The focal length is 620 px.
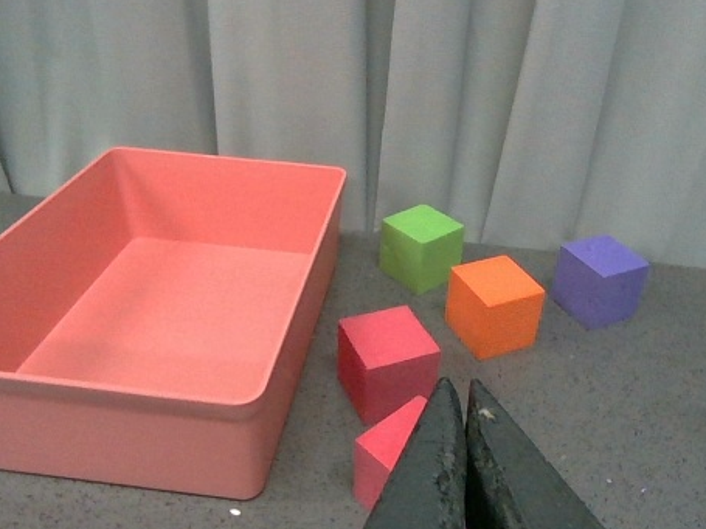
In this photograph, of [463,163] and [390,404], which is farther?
[463,163]

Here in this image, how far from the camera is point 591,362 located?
53.3cm

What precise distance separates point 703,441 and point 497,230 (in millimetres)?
319

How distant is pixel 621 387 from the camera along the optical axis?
19.92 inches

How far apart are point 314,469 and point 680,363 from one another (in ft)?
1.12

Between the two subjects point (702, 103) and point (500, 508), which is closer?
point (500, 508)

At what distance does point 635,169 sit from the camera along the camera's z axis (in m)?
0.64

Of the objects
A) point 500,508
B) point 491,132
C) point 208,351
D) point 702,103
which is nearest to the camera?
point 500,508

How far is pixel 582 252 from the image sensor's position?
0.58m

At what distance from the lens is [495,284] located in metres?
0.53

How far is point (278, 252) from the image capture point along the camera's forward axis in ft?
2.23

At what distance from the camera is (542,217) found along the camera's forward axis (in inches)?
26.76

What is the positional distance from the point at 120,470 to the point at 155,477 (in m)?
0.02

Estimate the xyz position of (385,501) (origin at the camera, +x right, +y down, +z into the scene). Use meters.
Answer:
(0.004, 0.027, 0.070)

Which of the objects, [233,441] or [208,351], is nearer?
[233,441]

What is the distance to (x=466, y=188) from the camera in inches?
27.54

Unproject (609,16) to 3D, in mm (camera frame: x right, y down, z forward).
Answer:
(234, -227, 558)

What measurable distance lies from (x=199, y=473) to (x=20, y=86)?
562 millimetres

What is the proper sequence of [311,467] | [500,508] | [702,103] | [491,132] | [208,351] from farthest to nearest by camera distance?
[491,132] → [702,103] → [208,351] → [311,467] → [500,508]

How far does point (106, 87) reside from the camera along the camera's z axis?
682mm

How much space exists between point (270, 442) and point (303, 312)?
0.10m

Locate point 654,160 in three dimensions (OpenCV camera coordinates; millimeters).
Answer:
(311, -108, 624)

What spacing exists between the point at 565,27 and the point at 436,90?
13.4cm
